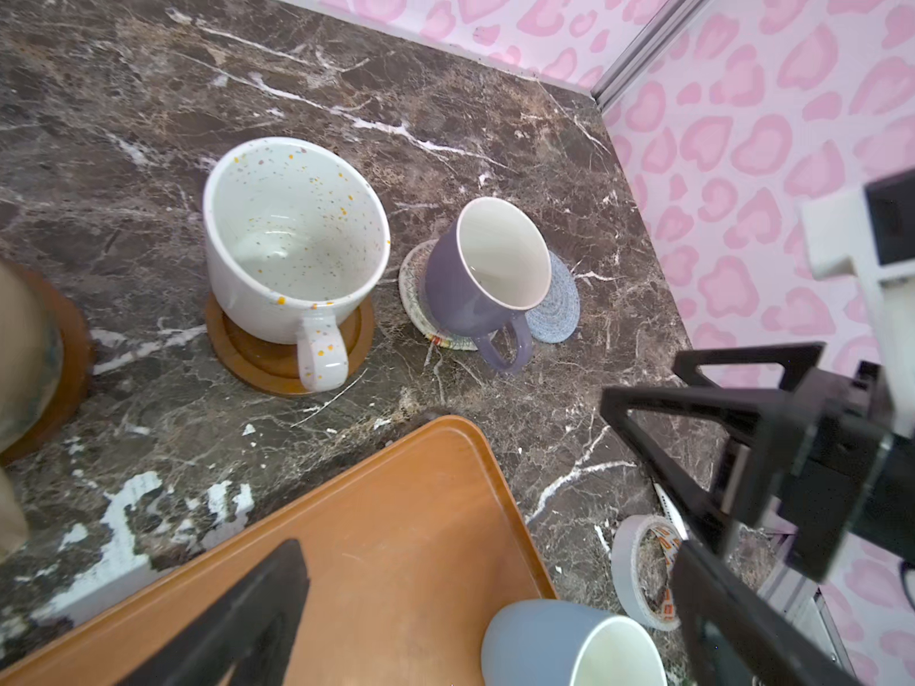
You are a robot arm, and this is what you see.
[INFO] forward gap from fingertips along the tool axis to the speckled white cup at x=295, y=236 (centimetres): 22.4
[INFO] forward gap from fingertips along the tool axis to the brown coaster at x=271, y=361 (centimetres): 16.8
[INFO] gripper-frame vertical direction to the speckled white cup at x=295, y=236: up
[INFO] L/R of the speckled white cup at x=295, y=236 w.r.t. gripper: left
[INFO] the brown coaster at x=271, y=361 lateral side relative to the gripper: left
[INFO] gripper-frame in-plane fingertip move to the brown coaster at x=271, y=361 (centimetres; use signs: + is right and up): -14.2, -4.1
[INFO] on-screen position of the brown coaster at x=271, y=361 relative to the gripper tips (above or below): above
